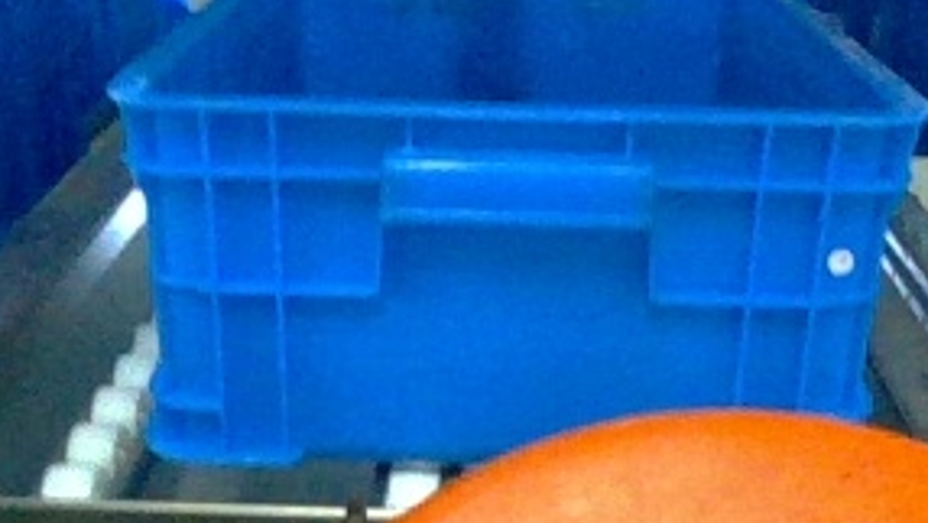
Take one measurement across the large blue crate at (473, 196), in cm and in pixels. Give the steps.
Physical size ≈ 29.4 cm
Edge pixels: (149, 202), (902, 189)
Apparent size = √((902 − 149)² + (202 − 189)²) = 753 px
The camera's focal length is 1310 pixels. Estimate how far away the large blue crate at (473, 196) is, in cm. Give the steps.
Depth = focal length × physical size ÷ apparent size = 1310 × 29.4 ÷ 753 = 51.1 cm
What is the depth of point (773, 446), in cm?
7.9
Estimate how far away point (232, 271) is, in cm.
52.5
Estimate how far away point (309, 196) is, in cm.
51.0
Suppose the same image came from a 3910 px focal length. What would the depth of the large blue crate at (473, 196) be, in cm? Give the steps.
Depth = focal length × physical size ÷ apparent size = 3910 × 29.4 ÷ 753 = 152.7 cm
